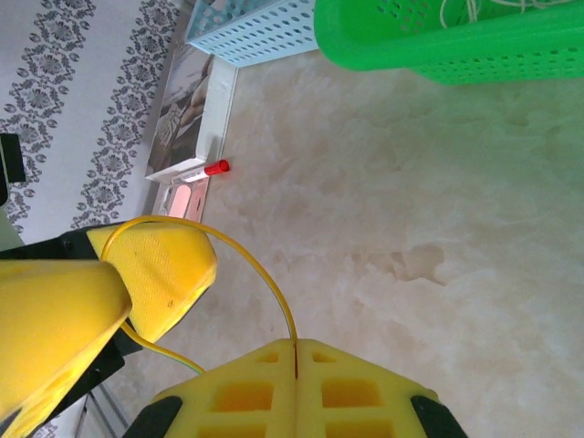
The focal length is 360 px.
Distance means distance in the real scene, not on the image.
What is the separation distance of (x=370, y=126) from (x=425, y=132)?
5.5 centimetres

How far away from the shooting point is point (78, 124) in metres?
0.609

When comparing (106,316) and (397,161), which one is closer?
(106,316)

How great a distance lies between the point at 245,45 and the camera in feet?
1.401

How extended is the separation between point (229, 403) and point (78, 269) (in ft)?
0.170

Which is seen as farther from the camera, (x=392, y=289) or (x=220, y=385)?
(x=392, y=289)

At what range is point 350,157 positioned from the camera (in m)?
0.318

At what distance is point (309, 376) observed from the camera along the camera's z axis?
7.0cm

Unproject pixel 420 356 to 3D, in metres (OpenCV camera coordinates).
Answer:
(0.082, 0.086, 0.230)

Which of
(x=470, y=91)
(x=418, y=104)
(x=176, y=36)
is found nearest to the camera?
(x=470, y=91)

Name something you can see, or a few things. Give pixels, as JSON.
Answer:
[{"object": "thin yellow cable", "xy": [259, 269]}]

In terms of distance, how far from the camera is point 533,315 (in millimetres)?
191

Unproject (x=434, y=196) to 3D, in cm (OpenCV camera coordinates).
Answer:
(10.0, -1.8, 25.0)

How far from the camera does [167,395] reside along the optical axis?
0.064 metres

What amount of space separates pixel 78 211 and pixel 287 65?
17.47 inches

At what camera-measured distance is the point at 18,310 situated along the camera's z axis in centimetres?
8.3

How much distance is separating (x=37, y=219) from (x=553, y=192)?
679mm

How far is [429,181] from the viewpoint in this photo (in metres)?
0.256
